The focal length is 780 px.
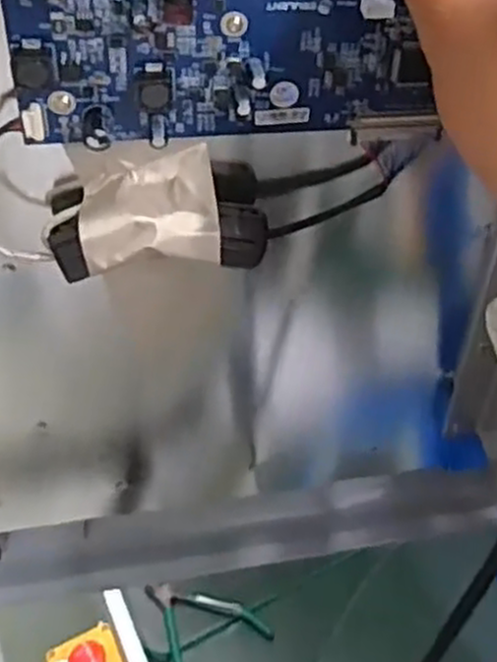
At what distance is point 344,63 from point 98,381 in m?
0.444

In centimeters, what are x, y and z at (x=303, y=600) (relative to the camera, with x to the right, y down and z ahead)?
(6.5, 29.2, 93.5)

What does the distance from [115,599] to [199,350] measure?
0.356 meters

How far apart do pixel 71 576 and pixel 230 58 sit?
0.340 m

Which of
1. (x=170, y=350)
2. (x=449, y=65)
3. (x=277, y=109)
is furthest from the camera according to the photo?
(x=170, y=350)

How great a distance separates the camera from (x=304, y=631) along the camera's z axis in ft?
3.025

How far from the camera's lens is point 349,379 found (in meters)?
1.055

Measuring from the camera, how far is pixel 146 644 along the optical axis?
93.0cm

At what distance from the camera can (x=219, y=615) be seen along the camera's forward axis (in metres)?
0.948

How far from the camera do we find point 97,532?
495 mm

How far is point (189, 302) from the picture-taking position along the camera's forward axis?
2.288ft

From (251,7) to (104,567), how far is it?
0.355 metres

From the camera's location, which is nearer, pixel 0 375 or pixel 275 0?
pixel 275 0

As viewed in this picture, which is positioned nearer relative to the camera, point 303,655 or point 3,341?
point 3,341

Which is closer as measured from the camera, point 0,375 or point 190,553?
point 190,553

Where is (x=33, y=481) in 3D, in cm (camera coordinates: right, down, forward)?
(-16.2, 11.0, 64.8)

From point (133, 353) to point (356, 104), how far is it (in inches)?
16.93

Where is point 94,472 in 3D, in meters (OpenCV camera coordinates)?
(-0.123, 0.111, 0.689)

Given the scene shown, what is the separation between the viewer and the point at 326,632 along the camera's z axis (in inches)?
35.98

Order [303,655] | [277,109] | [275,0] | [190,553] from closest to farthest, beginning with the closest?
[275,0] → [277,109] → [190,553] → [303,655]

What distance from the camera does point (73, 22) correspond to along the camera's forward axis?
241 millimetres

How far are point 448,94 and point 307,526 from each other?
349mm

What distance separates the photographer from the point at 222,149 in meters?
0.662
